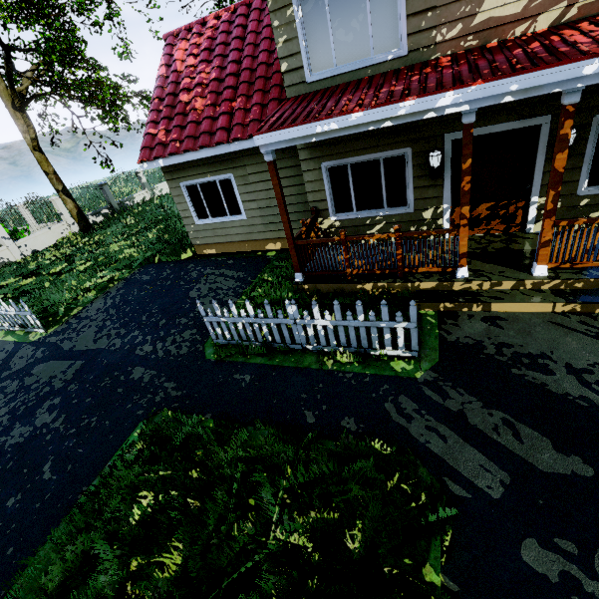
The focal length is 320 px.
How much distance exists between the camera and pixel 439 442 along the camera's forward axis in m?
3.94

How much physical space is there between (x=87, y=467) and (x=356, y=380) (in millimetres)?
4273

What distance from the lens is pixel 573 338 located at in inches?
186

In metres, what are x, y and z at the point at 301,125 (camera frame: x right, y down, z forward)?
(0.03, -2.88, 5.21)

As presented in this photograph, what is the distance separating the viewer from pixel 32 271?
15204 millimetres

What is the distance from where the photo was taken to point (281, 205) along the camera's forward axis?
636cm

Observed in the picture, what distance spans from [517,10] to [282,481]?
7.88 metres

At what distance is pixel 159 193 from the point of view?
24.6 m

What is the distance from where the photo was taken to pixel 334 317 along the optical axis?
6487mm

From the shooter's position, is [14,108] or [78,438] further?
[14,108]

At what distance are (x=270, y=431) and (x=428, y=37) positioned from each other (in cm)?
715

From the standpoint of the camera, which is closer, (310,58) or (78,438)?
(78,438)

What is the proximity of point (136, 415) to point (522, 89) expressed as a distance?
24.8 ft

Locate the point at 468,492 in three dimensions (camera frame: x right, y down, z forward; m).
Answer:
(1.80, 2.06, 3.42)

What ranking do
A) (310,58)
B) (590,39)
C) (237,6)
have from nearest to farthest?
(590,39)
(310,58)
(237,6)

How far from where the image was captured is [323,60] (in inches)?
249

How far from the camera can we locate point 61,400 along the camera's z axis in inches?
248

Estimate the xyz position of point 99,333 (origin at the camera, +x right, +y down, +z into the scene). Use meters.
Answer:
(-5.14, 0.86, 8.23)

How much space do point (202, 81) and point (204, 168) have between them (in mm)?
2434

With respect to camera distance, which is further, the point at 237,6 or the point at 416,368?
the point at 237,6

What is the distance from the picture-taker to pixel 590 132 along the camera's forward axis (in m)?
5.59

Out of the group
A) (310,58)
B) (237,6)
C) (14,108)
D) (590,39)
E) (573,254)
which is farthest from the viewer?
(14,108)

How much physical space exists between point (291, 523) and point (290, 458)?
0.71 m
